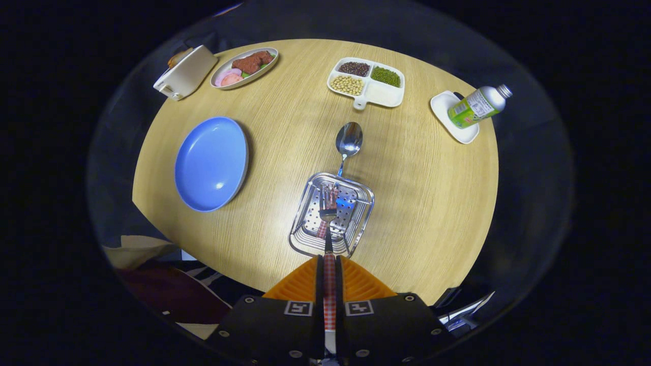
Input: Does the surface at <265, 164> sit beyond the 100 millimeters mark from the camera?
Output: yes
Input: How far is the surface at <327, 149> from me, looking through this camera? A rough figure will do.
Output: 267 millimeters
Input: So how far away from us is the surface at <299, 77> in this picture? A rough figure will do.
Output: 275 millimeters
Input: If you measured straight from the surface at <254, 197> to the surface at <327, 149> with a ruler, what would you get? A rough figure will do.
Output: 157 millimeters
